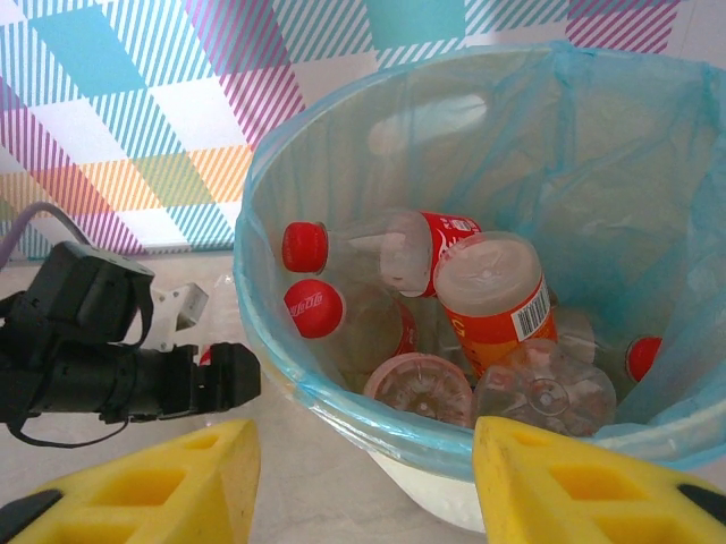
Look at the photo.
Camera distance of point (84, 407)?

330 mm

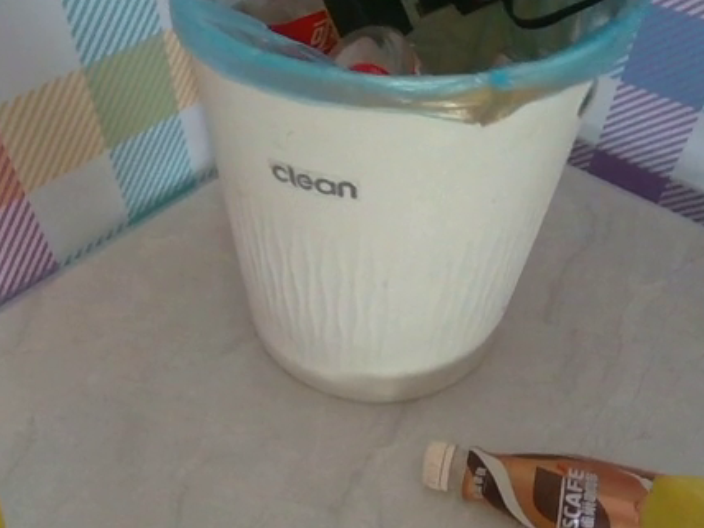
Camera distance of point (329, 282)?

403 mm

